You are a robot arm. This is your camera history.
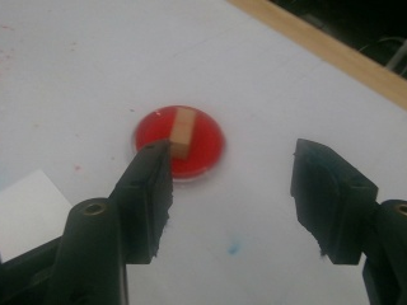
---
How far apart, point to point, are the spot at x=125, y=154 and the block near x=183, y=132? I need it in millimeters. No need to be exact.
58
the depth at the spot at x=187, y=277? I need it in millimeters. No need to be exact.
188
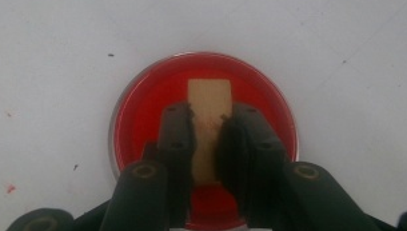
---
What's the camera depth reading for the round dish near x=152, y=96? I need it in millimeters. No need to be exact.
124
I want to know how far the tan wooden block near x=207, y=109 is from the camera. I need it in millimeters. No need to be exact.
97
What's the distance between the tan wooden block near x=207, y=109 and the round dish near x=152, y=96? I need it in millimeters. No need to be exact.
36
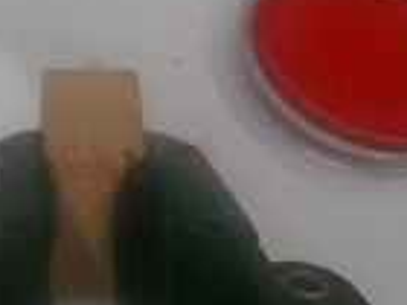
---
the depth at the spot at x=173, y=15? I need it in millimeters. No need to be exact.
223
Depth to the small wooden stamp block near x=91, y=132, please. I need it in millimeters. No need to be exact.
108
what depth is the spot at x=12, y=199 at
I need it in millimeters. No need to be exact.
85
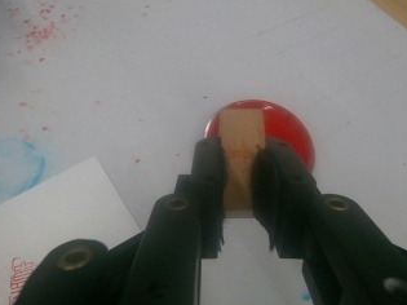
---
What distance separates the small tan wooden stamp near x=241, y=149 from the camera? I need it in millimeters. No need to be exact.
104
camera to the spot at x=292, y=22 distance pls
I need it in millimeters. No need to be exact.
280
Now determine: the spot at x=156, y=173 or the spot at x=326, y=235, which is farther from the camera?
spot at x=156, y=173
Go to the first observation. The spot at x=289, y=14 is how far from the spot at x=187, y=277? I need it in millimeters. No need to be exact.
433
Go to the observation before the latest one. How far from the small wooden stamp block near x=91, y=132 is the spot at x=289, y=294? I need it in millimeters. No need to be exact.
47
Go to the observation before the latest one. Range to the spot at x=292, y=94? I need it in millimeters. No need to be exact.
201
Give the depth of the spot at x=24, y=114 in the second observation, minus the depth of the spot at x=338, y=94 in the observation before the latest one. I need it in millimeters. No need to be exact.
-79
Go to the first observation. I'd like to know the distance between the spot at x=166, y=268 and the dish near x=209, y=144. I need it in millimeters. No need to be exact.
104
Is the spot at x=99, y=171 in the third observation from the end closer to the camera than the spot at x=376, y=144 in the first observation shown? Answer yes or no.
yes
